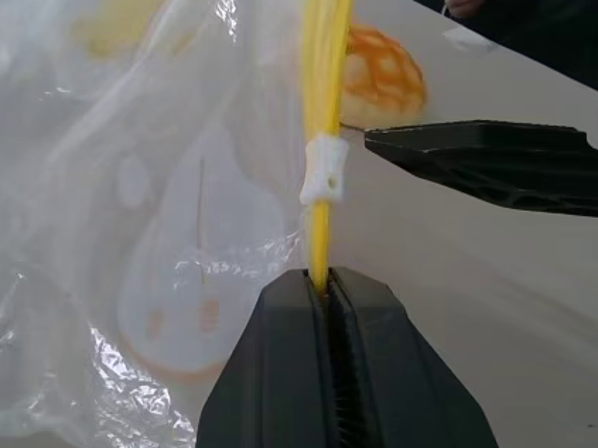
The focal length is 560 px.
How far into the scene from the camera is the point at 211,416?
63mm

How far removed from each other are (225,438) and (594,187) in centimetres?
12.3

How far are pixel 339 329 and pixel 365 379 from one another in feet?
0.036

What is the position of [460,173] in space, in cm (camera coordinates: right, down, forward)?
(4.3, -1.4, 15.3)

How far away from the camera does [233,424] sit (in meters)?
0.061

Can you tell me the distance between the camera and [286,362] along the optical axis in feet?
0.219

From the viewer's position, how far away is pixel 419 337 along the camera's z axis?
0.074m

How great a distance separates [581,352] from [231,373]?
0.245m

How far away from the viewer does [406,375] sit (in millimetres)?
67

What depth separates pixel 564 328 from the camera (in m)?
0.274

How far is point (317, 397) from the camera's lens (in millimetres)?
63

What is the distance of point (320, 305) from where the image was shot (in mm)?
83

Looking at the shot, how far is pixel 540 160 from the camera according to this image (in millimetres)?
146

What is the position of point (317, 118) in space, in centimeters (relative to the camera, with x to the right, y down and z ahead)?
(0.3, -1.7, 9.3)

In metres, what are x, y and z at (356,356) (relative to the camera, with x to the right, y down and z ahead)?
(0.007, 0.017, 0.070)

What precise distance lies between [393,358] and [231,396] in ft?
0.068

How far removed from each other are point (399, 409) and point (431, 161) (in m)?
0.103
